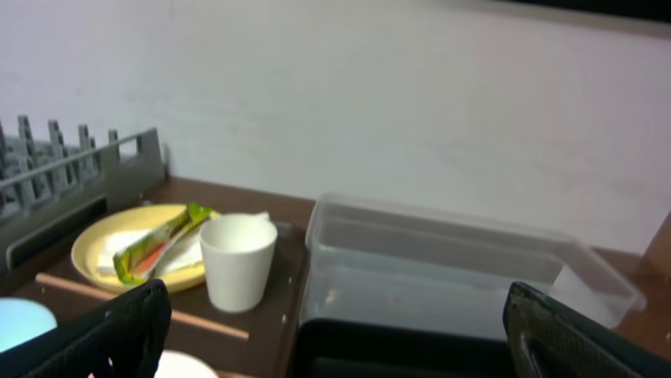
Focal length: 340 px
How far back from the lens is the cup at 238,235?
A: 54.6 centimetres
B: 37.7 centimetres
B
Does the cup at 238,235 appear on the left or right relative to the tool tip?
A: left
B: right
A
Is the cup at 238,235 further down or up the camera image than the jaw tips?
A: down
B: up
B
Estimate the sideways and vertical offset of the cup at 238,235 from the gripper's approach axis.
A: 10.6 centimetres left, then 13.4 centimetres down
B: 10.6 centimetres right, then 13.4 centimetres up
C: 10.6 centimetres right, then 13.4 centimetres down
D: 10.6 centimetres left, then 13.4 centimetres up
A
